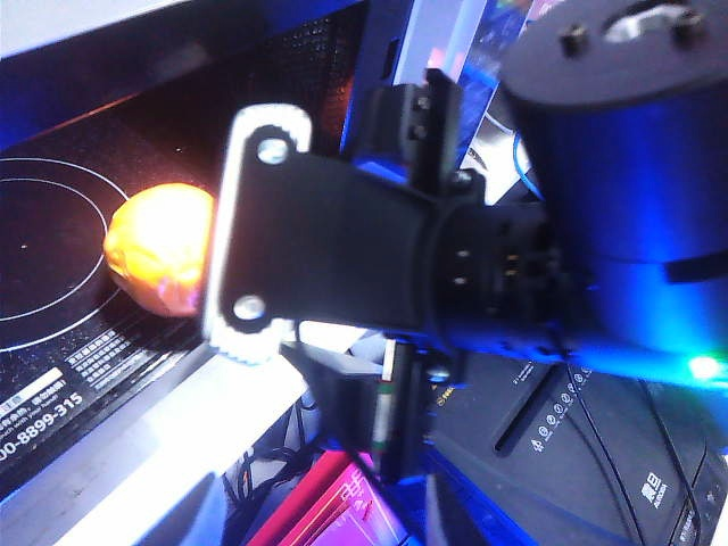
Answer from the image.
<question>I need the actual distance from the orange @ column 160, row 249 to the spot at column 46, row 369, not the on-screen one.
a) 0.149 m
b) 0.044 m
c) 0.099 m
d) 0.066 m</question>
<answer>c)</answer>
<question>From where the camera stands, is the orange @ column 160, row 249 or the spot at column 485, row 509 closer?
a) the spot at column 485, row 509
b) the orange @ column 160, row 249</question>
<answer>b)</answer>
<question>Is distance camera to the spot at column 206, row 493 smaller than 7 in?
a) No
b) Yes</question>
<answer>b)</answer>
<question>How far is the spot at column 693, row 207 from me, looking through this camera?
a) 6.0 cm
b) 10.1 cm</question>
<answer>b)</answer>
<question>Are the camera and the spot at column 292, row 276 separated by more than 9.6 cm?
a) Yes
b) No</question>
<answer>a)</answer>
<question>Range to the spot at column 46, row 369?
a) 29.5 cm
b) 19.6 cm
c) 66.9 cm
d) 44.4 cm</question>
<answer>a)</answer>
